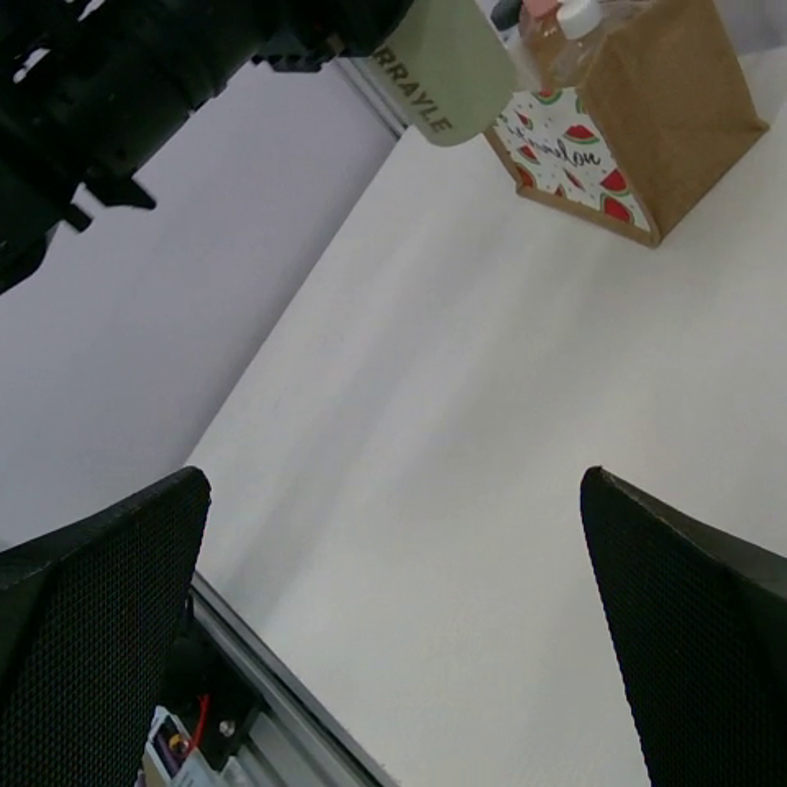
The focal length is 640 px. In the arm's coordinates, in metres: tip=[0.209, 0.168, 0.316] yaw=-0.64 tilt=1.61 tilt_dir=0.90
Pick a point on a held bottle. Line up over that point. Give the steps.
Held bottle: pixel (443, 66)
Where the gripper would land: (761, 739)
Offset right in the image: about 0.007 m (measured in the arm's xy plane; from this camera angle, the point appears left of the landing spot)
Offset up in the image: about 0.285 m
Image right, in the arm's axes = (cos(yaw), sin(yaw)) = (cos(-0.64), sin(-0.64)) = (0.802, -0.597)
Image up, in the arm's axes = (-sin(yaw), cos(yaw)) = (0.597, 0.802)
Move = offset right * image right + offset up * image up = 0.007 * (0.802, -0.597) + 0.285 * (0.597, 0.802) = (0.176, 0.224) m
New position = tip + move = (0.209, 0.168) + (0.176, 0.224) = (0.385, 0.392) m
Length of the move = sqrt(0.176^2 + 0.224^2) = 0.285 m
Lined up to begin with (within 0.02 m)? 0.285 >= 0.02, so no
